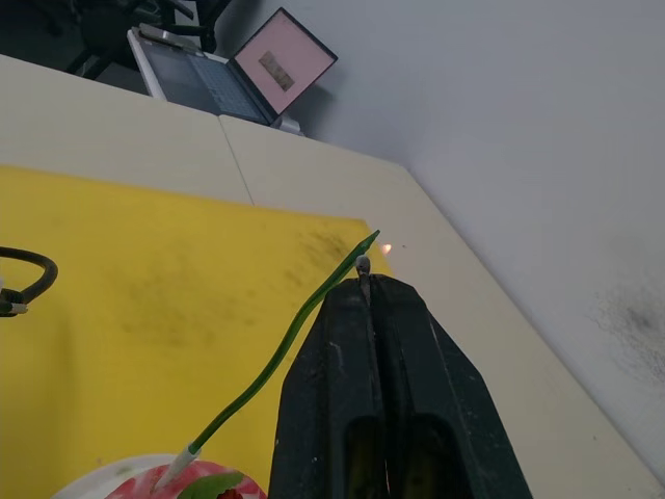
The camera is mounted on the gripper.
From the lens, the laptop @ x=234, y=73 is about 107cm away.
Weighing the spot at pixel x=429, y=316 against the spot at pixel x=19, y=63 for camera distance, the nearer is the spot at pixel x=429, y=316.
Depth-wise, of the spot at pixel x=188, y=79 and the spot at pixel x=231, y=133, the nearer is the spot at pixel x=231, y=133.
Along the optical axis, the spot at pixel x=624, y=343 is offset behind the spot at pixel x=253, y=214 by 10cm.
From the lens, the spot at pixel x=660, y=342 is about 49cm away.
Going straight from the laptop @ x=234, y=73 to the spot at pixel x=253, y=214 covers 80cm.
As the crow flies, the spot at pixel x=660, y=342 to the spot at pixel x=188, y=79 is 98cm.
